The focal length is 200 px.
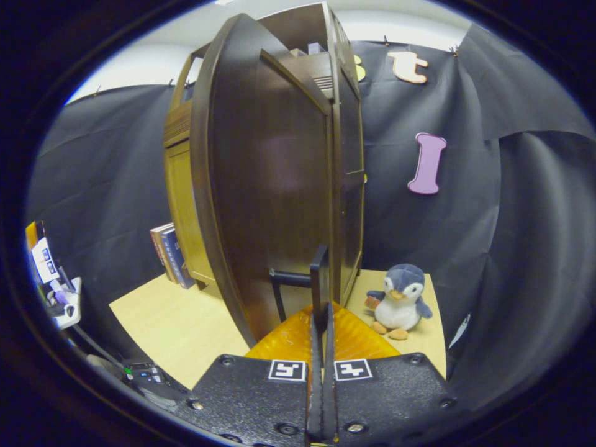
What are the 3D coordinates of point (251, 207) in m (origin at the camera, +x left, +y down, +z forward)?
(0.035, -0.014, 0.145)

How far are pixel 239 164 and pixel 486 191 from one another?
3.165ft

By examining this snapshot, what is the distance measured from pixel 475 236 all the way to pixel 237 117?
0.992m

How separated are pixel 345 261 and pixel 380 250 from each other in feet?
1.712

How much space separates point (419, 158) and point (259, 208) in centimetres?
79.0

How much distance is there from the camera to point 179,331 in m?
0.460

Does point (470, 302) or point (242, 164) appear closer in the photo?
point (242, 164)

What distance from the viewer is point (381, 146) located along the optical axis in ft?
2.354

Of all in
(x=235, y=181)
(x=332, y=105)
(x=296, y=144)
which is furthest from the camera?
(x=332, y=105)

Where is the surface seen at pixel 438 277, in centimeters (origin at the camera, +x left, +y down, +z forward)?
(-68.5, 30.1, 76.1)

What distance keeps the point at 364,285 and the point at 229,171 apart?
697 mm

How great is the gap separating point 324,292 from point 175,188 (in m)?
0.599

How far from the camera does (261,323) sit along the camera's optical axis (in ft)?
0.513

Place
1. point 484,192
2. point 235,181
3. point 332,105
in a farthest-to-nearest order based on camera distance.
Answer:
1. point 484,192
2. point 332,105
3. point 235,181

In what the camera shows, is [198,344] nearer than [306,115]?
No

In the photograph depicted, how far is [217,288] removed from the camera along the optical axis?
718 millimetres

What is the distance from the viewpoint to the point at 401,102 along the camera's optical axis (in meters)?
0.612

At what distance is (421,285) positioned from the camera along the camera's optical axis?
0.361 meters

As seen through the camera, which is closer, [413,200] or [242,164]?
[242,164]

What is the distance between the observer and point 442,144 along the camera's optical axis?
60.6 centimetres

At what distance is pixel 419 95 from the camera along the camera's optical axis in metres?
0.568

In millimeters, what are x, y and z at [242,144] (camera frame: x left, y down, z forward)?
(39, -61, 122)

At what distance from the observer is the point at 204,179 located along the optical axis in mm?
104
